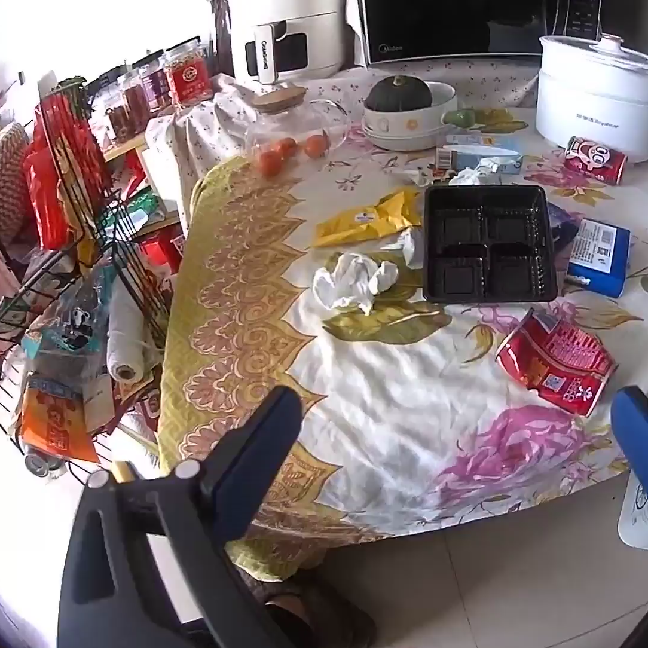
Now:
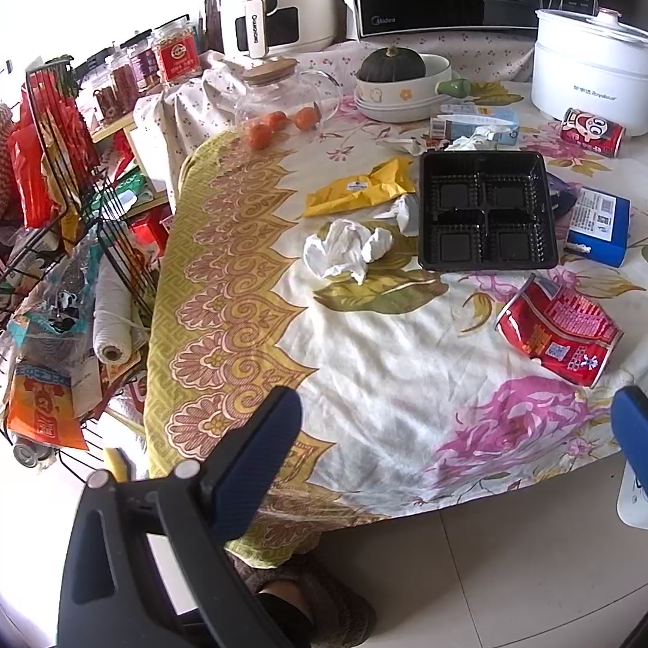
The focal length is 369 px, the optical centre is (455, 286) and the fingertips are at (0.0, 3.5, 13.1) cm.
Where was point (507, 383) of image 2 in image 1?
[506, 412]
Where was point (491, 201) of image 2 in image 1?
[493, 235]
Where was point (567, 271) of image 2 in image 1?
[566, 303]
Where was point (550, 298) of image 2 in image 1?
[548, 331]
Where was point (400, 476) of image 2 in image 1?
[403, 497]
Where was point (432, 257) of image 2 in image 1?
[436, 290]
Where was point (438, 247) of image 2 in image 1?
[442, 280]
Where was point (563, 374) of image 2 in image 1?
[559, 404]
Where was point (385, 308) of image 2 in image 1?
[391, 339]
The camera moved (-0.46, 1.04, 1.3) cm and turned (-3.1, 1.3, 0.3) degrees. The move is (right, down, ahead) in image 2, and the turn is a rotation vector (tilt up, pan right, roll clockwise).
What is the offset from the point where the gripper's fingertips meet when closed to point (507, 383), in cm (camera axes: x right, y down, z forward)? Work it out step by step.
Same point in image 1: (506, 412)
Lens distortion: too large to triangulate
Depth ≈ 25.0 cm
Right of the camera ≈ 3.7 cm
Down from the camera ≈ 6.8 cm
From the fingertips = (right, down, depth) - fingertips = (3.7, 6.8, 25.0) - (0.0, 3.5, 13.1) = (3.7, 3.3, 11.9) cm
Between the fingers? no
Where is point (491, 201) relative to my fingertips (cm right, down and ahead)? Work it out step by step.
Same point in image 1: (493, 235)
Lens distortion: too large to triangulate
Depth ≈ 34.2 cm
Right of the camera ≈ 3.4 cm
Down from the camera ≈ -8.1 cm
From the fingertips = (right, down, depth) - fingertips = (3.4, -8.1, 34.2) - (0.0, 3.5, 13.1) = (3.4, -11.6, 21.1) cm
Between the fingers? no
